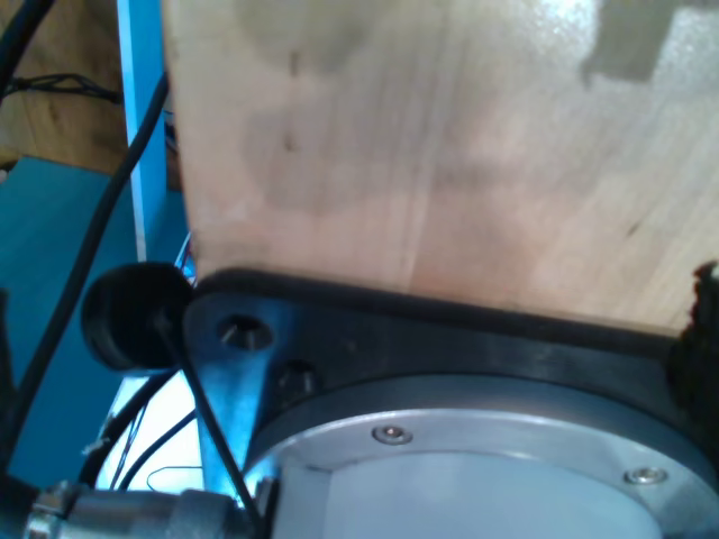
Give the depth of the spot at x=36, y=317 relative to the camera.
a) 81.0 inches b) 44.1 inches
b

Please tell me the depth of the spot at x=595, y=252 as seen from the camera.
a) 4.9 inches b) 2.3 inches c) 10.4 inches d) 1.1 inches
a

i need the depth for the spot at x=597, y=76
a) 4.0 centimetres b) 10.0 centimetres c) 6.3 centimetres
b

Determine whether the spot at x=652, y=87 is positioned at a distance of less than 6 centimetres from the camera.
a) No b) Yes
a

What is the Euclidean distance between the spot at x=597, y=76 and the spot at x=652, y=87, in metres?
0.008 metres.

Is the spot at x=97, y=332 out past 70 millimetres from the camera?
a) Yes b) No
a

